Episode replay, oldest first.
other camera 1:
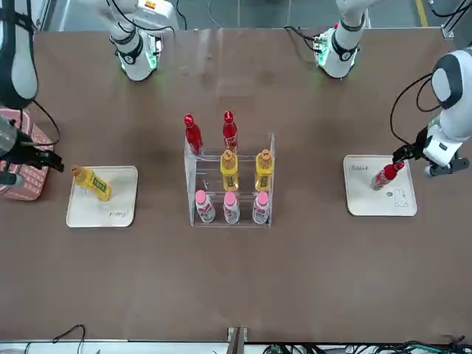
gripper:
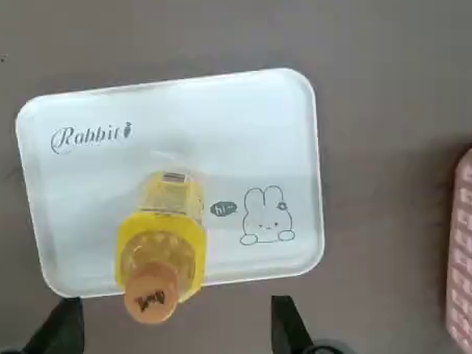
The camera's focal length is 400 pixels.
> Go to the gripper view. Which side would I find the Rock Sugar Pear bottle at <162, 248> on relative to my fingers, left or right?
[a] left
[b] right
a
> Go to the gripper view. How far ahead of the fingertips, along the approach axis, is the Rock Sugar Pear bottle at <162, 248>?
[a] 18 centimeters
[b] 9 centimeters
b
